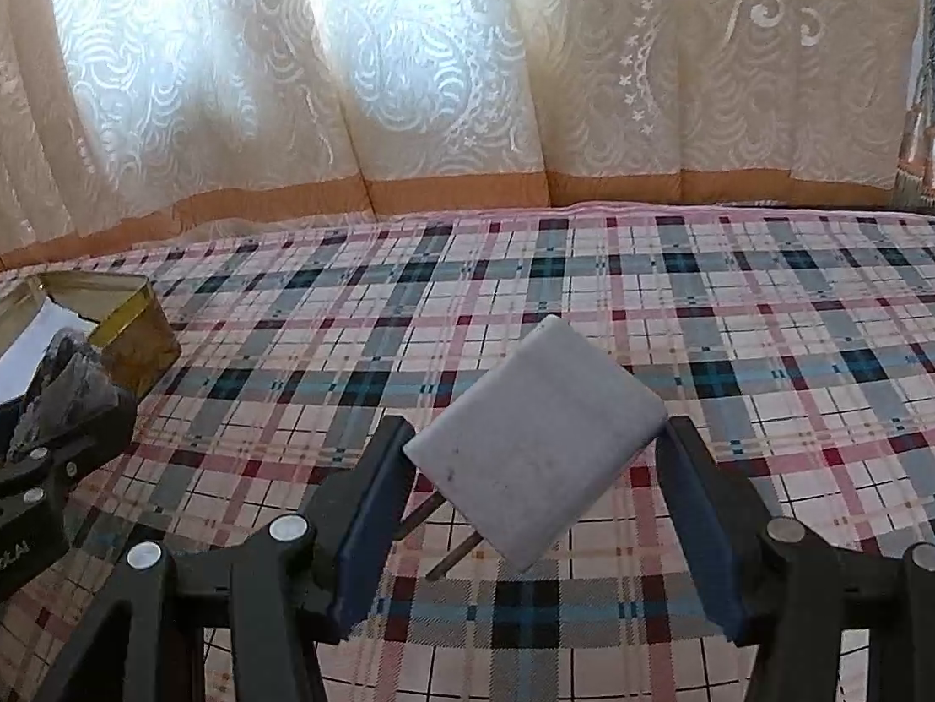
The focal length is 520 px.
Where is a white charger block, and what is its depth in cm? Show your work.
Pixel: (529, 448)
Edges: (481, 377), (600, 496)
Size in the image = √((600 - 481)² + (496 - 377)²) = 168 px
Actual size ≈ 3.6 cm
Depth = focal length × actual size / size in the image = 520 × 3.6 / 168 = 11.1 cm
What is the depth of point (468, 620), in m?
0.141
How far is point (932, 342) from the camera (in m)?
0.228
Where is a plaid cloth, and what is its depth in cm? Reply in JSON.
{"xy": [895, 379], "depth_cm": 21.1}
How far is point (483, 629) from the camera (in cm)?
13.8
